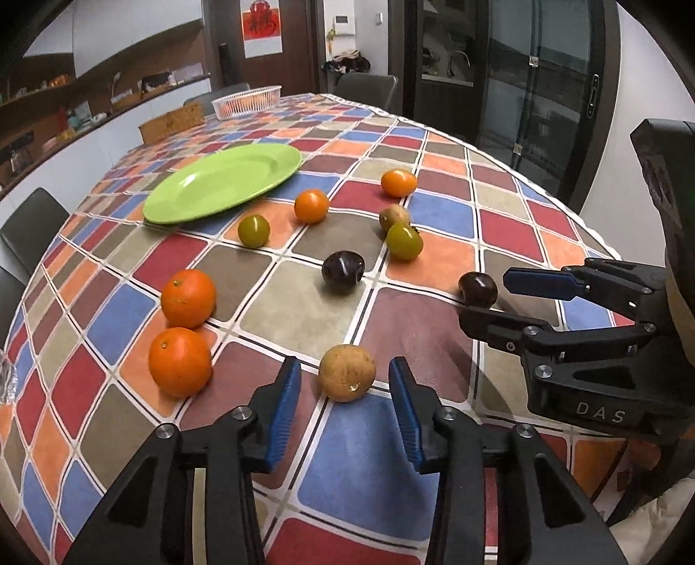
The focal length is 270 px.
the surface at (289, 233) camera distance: 22.6 centimetres
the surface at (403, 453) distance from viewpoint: 11.2 centimetres
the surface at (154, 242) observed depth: 23.5 centimetres
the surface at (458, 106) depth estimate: 179.6 centimetres
